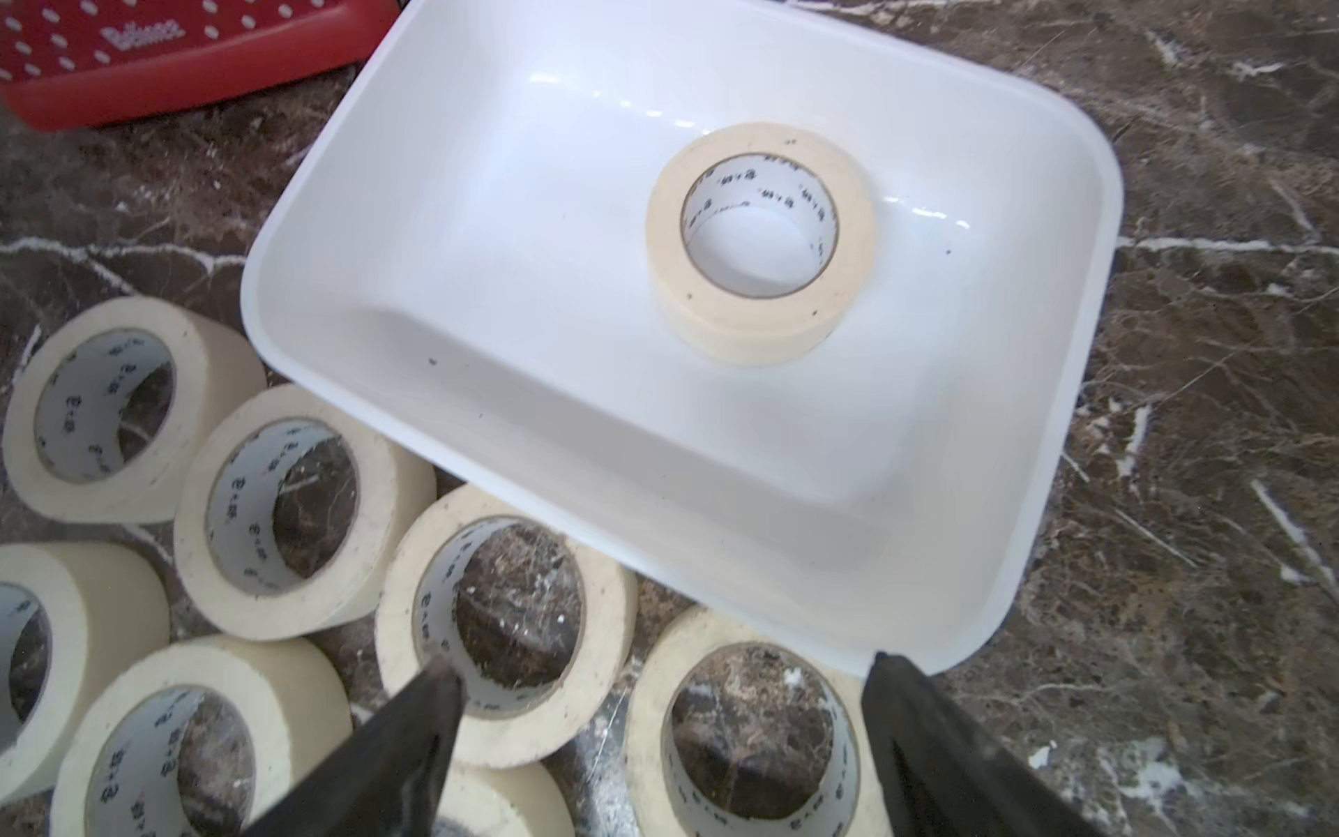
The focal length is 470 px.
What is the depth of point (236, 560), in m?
0.236
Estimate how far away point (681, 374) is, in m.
0.264
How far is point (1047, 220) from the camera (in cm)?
21.9
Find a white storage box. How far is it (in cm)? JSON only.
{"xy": [508, 254], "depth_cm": 28.9}
